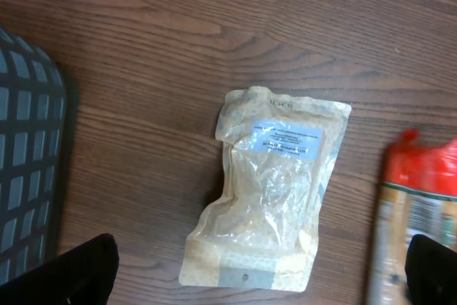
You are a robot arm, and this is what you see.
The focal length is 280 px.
Operator: Report fingertip-to-packet at (251, 244) range.
Robot: From the fingertips, the distance to the packet at (251, 244) comes to 20.9 centimetres.
